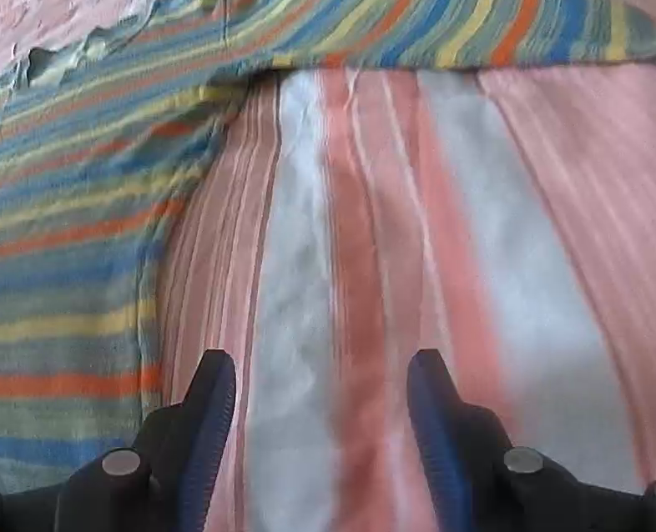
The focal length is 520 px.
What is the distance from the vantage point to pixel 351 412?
0.149 m

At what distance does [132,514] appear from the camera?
0.068 meters

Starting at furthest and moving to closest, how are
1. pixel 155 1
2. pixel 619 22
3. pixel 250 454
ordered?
pixel 155 1
pixel 619 22
pixel 250 454

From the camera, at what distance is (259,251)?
201 mm

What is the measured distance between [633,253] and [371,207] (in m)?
0.100

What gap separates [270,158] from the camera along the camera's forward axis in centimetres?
23.9

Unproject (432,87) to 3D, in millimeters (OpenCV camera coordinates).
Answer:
(51, -85, 235)

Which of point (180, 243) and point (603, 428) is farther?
point (180, 243)

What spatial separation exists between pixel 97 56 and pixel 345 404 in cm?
39.6

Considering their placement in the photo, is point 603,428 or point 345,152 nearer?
point 603,428

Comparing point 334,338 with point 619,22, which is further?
point 619,22

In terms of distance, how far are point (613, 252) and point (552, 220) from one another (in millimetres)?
26

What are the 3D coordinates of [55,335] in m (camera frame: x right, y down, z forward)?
(-0.114, 0.031, 0.195)

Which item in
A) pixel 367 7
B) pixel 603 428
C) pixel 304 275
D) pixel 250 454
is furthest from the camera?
pixel 367 7

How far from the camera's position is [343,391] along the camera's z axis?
0.154m

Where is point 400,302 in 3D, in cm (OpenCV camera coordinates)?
(2.4, 1.2, 17.0)

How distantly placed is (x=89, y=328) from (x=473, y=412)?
0.158m

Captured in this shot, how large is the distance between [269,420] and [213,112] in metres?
0.191

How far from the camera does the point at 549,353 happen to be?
137 mm

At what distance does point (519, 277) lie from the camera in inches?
6.21

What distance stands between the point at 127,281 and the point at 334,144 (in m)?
0.110

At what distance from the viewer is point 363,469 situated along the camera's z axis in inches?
5.38

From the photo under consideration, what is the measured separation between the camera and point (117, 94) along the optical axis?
33.2 centimetres
